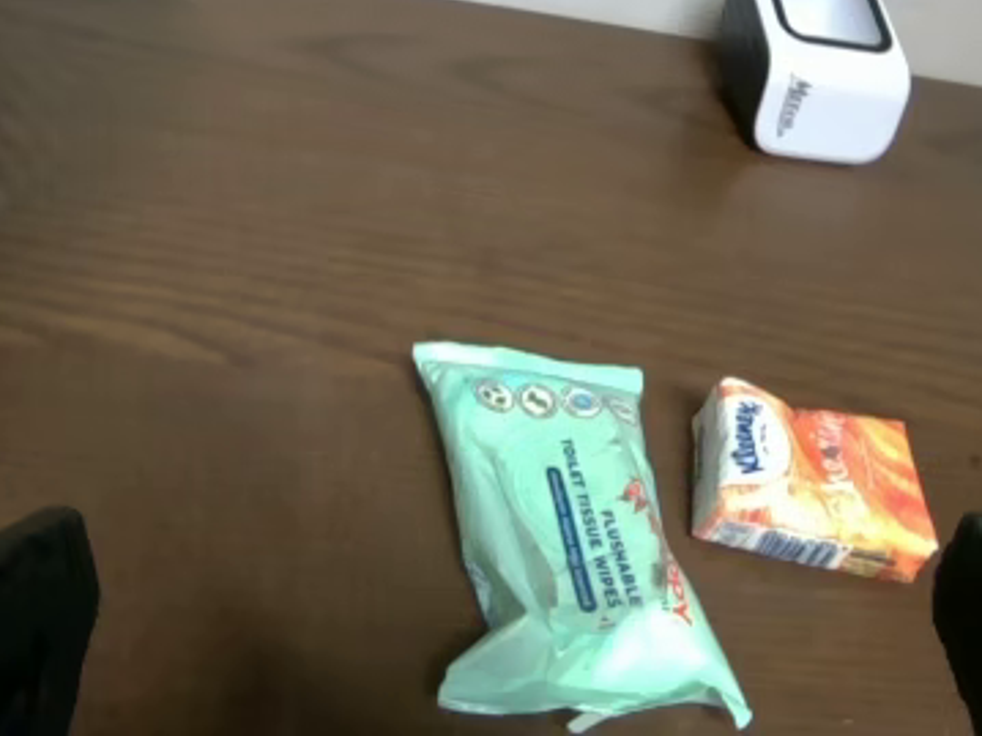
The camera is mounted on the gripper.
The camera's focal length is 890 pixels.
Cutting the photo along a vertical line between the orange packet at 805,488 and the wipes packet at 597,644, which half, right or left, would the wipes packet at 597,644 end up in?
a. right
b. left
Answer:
b
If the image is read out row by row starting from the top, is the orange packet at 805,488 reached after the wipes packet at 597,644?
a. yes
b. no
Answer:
b
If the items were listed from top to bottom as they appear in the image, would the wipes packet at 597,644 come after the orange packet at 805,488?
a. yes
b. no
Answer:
a
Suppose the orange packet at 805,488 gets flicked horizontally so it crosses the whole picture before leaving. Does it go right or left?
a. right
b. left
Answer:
b
